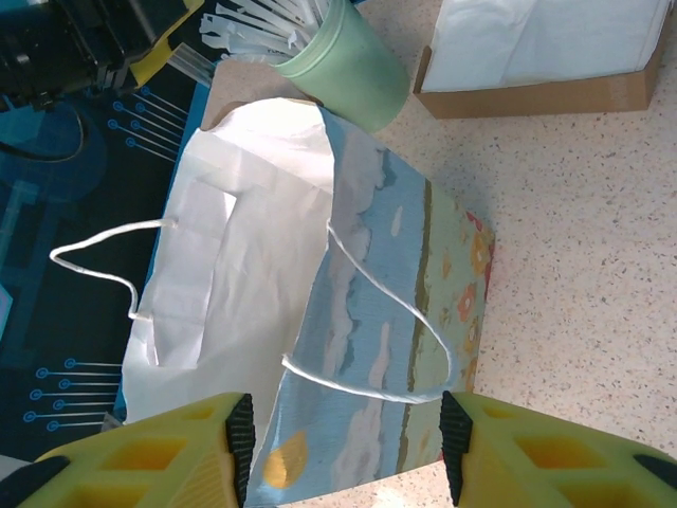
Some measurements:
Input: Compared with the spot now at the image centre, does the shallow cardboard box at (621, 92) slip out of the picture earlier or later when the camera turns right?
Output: later
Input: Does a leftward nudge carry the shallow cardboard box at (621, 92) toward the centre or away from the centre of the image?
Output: toward the centre
